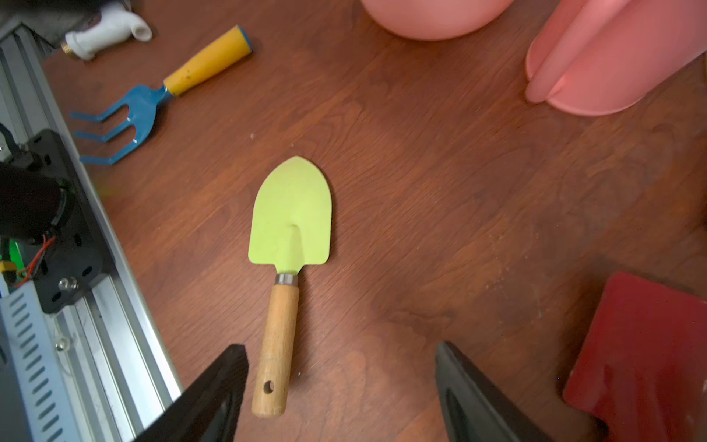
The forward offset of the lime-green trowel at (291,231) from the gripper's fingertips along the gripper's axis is 5.0 inches.
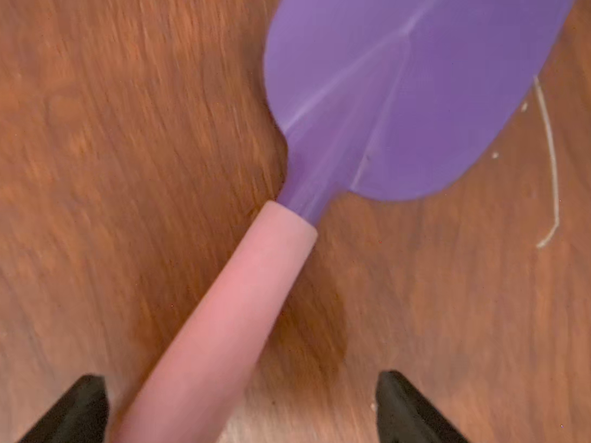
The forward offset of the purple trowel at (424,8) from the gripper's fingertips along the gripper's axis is 2.4 inches.
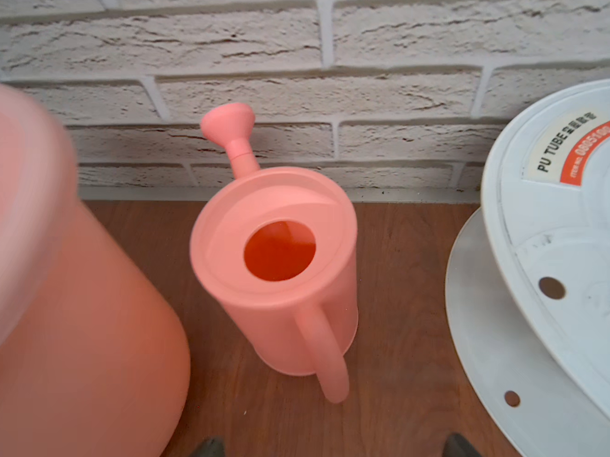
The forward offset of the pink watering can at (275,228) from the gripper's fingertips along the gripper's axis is 4.5 inches.
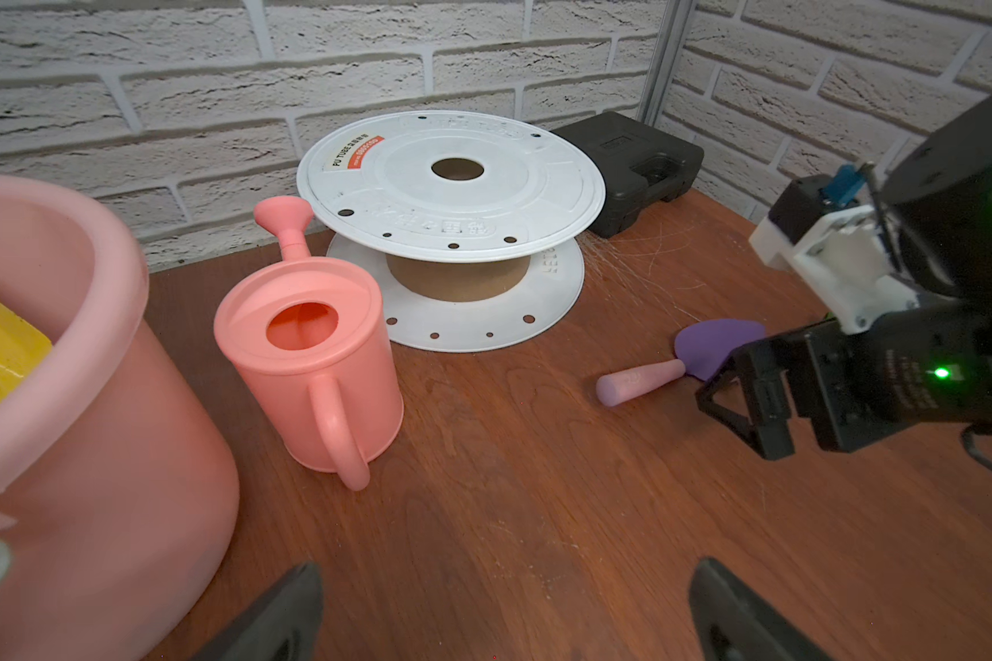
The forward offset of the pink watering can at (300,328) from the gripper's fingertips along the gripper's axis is 6.4 inches.
